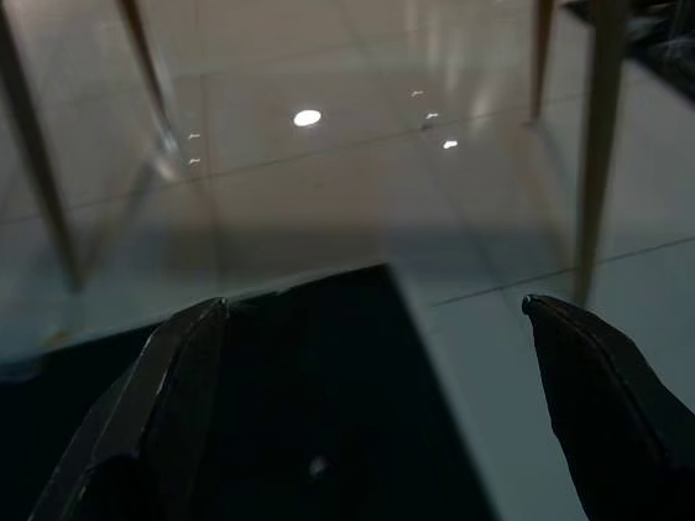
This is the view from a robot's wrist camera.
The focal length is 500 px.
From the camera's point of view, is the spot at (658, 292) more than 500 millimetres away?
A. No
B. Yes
B
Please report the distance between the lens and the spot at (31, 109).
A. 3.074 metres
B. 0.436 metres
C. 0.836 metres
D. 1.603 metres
C
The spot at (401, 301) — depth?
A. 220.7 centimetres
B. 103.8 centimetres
B
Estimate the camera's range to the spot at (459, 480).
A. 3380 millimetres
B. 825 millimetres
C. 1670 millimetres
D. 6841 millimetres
B
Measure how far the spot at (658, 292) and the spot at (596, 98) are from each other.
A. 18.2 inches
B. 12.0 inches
A
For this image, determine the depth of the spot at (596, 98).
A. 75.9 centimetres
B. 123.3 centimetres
A
